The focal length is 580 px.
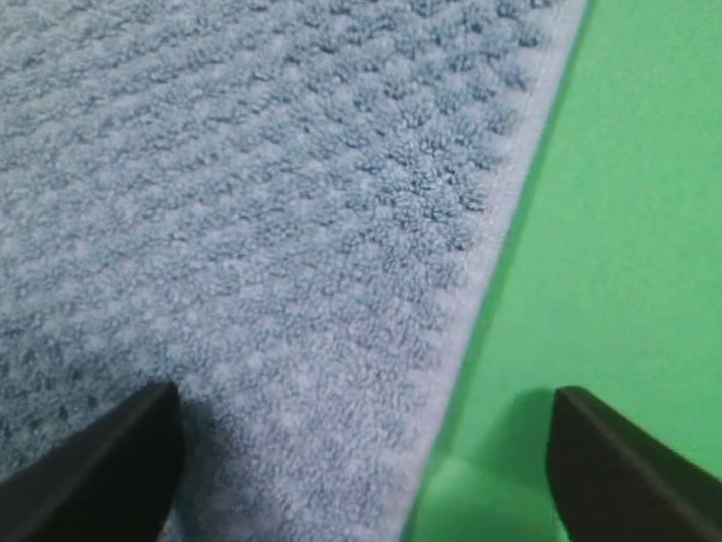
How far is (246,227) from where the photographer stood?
13.4 cm

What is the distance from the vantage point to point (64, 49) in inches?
5.33

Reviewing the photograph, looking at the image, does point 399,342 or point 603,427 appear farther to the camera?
point 399,342

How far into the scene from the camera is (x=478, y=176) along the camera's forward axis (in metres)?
0.128

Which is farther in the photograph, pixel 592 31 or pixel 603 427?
pixel 592 31

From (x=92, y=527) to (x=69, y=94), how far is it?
0.319ft

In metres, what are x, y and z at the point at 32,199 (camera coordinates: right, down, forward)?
(-0.077, -0.017, 0.137)

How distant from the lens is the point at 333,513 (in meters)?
0.132

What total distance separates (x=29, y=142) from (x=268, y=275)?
0.065 meters

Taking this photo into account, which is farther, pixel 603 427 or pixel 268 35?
pixel 268 35

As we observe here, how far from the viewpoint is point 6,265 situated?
137 millimetres

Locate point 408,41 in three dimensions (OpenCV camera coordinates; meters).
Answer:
(0.011, -0.051, 0.128)

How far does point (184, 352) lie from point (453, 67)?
0.088 metres

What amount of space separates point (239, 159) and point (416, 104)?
1.65 inches

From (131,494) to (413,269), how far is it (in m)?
0.069

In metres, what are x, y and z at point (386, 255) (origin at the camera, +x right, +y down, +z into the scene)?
(0.006, -0.003, 0.129)

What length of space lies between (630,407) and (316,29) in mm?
108

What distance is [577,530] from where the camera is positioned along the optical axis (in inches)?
4.24

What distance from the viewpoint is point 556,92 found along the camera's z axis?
0.127m

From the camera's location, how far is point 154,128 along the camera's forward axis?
134 millimetres

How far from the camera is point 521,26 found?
12.6 cm
